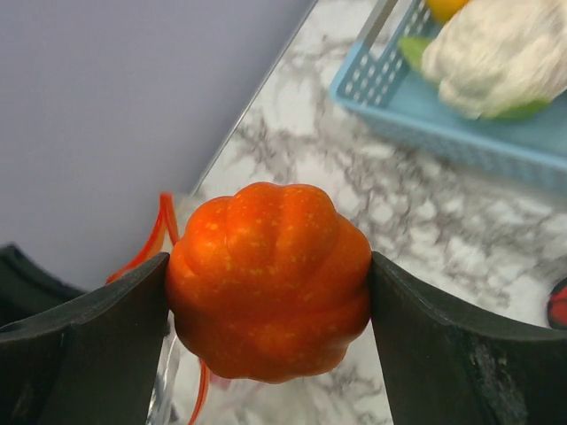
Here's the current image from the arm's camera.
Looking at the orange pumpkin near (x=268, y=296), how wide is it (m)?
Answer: It measures about 0.070 metres.
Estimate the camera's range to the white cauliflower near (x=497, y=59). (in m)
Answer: Somewhere near 0.255 metres.
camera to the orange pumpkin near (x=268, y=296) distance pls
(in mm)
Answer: It's roughly 108 millimetres from the lens.
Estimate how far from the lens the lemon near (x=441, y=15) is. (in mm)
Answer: The depth is 328 millimetres.
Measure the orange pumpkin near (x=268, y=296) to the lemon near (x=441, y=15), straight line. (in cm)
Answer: Best guess: 34.4 centimetres.
